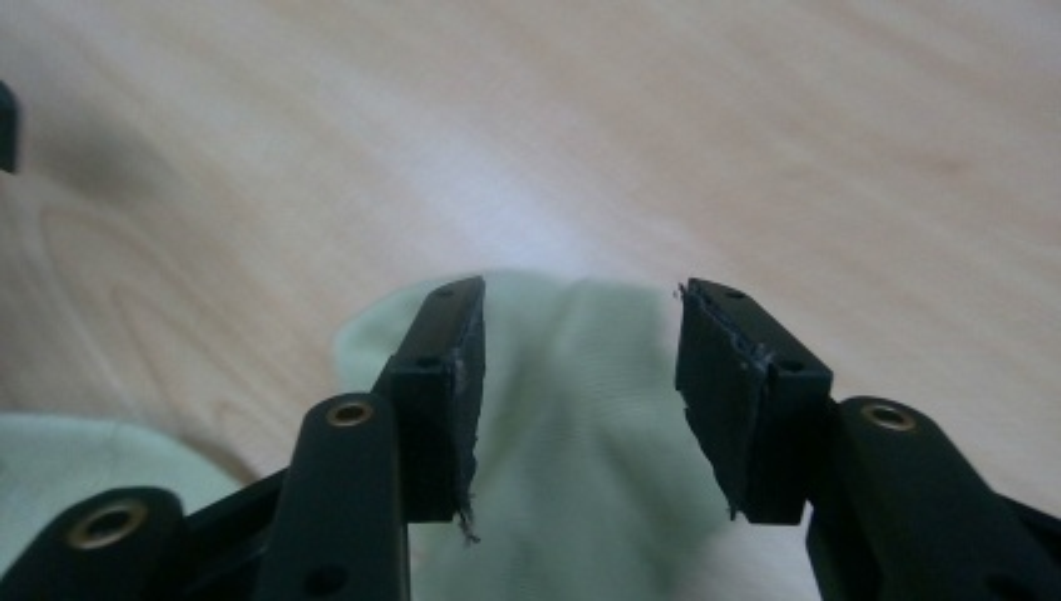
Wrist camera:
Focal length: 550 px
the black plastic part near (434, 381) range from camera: 8.9 cm
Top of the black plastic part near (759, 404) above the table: 6.3 cm
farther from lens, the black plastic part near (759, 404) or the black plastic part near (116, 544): the black plastic part near (759, 404)
